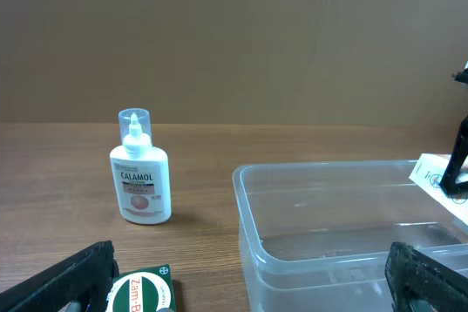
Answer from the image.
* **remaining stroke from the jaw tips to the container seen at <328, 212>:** 21.2 cm
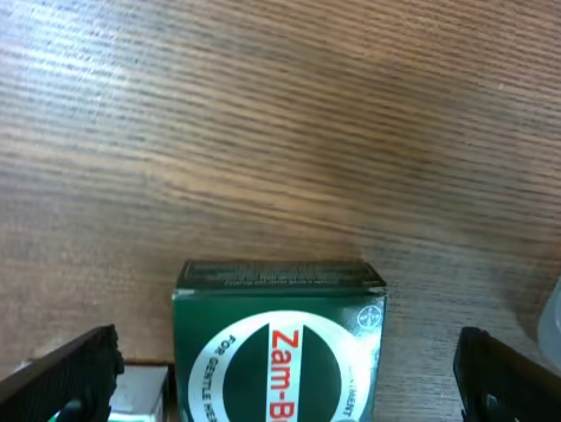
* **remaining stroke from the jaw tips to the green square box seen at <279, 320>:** 1.4 cm
